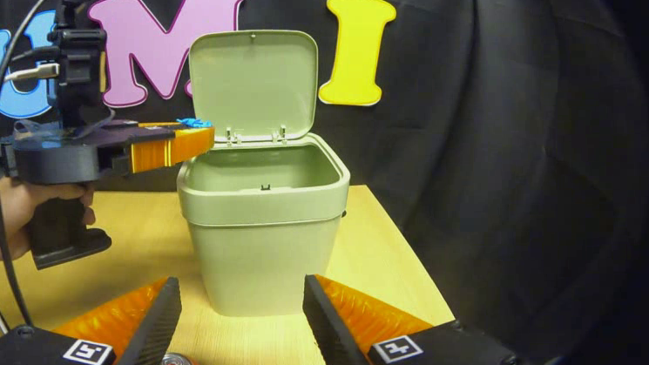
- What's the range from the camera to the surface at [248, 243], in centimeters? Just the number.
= 31.8
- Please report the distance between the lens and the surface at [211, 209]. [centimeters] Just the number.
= 28.1
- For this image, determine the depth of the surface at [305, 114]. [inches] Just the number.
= 18.0
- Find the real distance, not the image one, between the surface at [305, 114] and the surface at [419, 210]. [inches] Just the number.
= 24.0
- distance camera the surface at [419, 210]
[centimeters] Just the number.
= 89.8
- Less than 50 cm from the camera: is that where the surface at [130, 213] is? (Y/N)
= N
